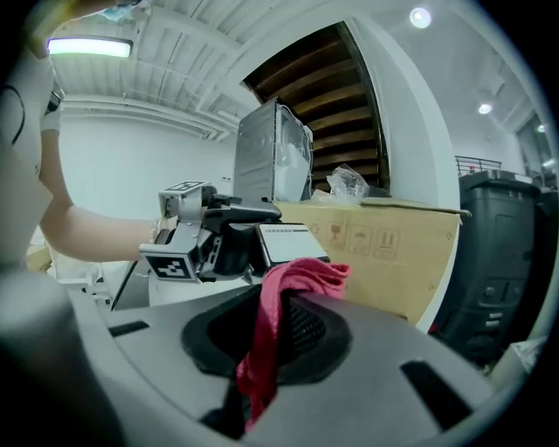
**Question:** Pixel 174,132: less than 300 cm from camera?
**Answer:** Yes

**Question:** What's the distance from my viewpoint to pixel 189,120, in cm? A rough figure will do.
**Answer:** 157 cm

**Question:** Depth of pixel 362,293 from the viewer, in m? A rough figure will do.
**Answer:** 0.28 m

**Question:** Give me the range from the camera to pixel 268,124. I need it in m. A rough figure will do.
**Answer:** 0.83 m

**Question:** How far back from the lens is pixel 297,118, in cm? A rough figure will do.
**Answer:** 96 cm

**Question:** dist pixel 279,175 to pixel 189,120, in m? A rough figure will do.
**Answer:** 2.01 m

